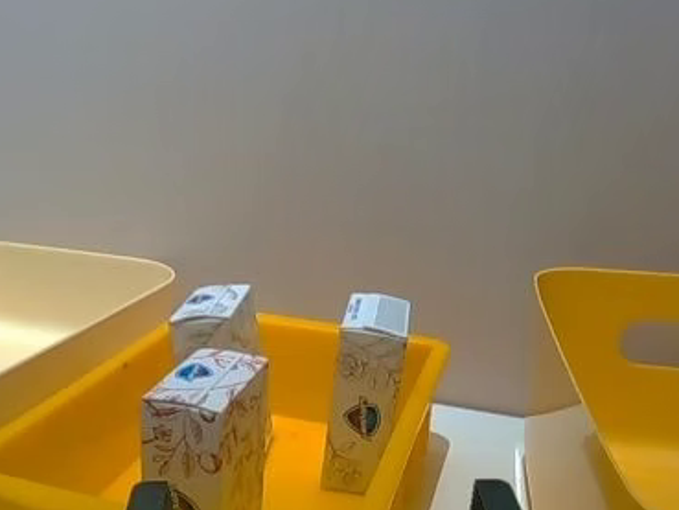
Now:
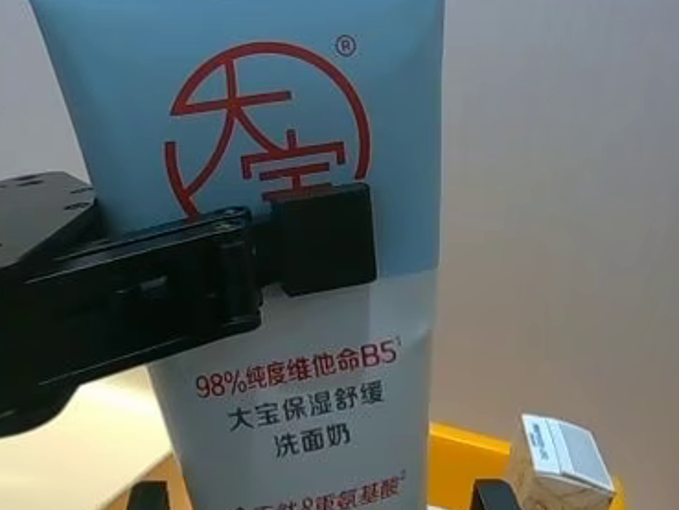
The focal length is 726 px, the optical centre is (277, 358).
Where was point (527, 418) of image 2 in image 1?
[355, 296]
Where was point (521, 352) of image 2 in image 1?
[376, 254]
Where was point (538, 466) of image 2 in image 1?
[345, 324]
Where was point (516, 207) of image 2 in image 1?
[351, 124]
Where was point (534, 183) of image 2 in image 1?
[363, 101]
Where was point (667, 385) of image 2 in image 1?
[498, 267]
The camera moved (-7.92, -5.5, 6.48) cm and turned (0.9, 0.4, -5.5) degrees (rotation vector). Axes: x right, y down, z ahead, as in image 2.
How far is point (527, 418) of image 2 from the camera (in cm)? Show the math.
Same point in image 1: (355, 296)
Lens distortion: small
Without the rotation = (355, 296) rotated by (-0.9, -0.4, 5.5) degrees = (355, 315)
Shift in x = 355 - 527 = -172 px
Pixels from centre = 355 - 277 = 78 px
Depth = (focal length · move right - pixels from centre · move ahead) / shift = (726 · (-7.92) - 78 · 6.48) / (-172) = (-5749.92 - 505.44) / (-172) = -6255.36 / (-172) = 36.4 cm
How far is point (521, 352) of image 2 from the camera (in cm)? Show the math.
Same point in image 1: (376, 254)
Lens distortion: small
Without the rotation = (376, 254) rotated by (-0.9, -0.4, 5.5) degrees = (380, 275)
Shift in x = 380 - 521 = -141 px
Pixels from centre = 380 - 277 = 103 px
Depth = (focal length · move right - pixels from centre · move ahead) / shift = (726 · (-7.92) - 103 · 6.48) / (-141) = (-5749.92 - 667.44) / (-141) = -6417.36 / (-141) = 45.5 cm
